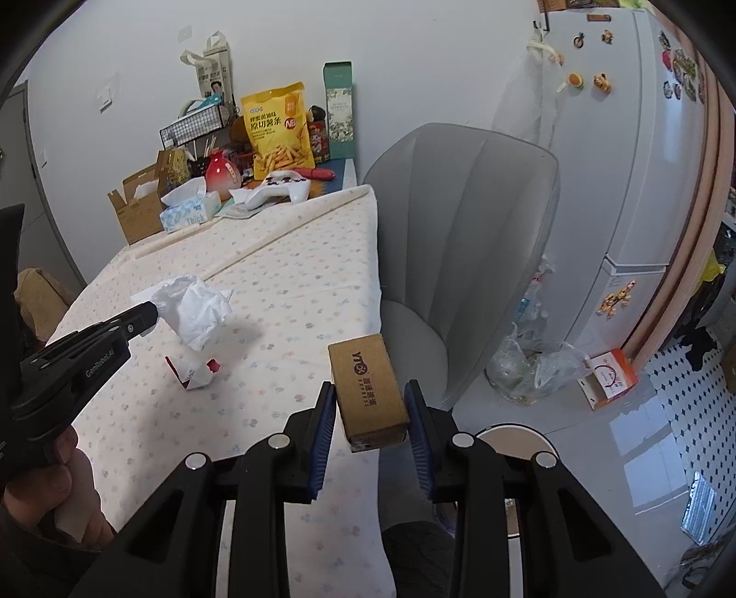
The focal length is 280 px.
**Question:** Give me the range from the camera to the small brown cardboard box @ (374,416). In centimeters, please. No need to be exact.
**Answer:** about 11 cm

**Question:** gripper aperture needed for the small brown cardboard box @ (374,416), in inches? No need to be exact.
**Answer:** about 1 in

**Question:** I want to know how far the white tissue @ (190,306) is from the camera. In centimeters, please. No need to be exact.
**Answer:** about 21 cm

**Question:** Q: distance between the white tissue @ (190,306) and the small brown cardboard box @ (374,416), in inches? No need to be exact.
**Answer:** about 7 in

